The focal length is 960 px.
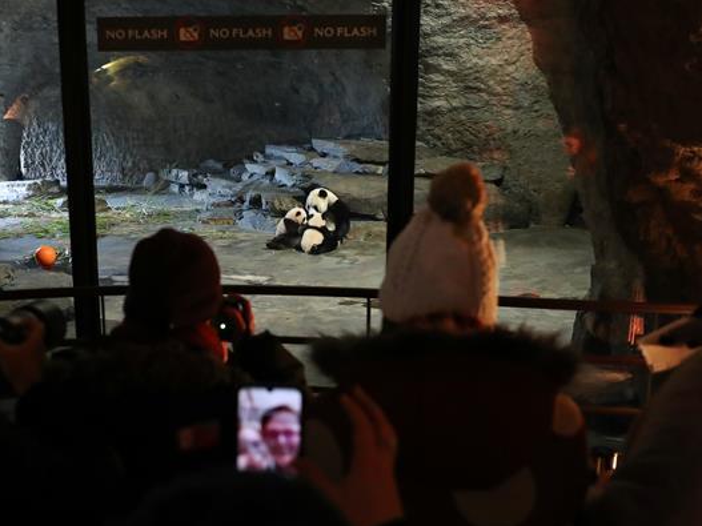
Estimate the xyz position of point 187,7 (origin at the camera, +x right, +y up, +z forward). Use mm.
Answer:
(-2061, 3205, 12024)

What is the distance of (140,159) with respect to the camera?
1256 cm

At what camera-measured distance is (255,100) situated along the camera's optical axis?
12.9m

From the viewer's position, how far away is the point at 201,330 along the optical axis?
7.13ft

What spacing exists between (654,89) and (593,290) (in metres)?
2.38

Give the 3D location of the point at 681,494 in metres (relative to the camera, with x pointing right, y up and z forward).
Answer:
(0.47, -0.34, 1.42)

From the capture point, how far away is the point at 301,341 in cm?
410

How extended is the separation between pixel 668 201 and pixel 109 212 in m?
6.40

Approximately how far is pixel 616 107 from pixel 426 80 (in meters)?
8.03

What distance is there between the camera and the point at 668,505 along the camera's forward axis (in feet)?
4.68

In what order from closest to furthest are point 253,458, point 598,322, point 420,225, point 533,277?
point 253,458, point 420,225, point 598,322, point 533,277

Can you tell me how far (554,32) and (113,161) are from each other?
7.44 m

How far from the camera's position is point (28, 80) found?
14.2 meters

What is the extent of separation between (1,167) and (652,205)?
11210 millimetres

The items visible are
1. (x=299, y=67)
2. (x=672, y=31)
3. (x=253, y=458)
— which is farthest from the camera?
(x=299, y=67)

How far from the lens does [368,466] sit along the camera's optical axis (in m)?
1.12

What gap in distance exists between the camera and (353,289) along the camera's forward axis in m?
4.24

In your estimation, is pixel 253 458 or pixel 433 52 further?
pixel 433 52

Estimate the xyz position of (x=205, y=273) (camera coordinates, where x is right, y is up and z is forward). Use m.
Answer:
(-0.33, -0.02, 2.12)

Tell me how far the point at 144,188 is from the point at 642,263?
7.14m

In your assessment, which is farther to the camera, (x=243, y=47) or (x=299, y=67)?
(x=299, y=67)

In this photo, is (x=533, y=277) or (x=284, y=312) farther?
(x=533, y=277)

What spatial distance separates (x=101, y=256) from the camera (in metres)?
8.47
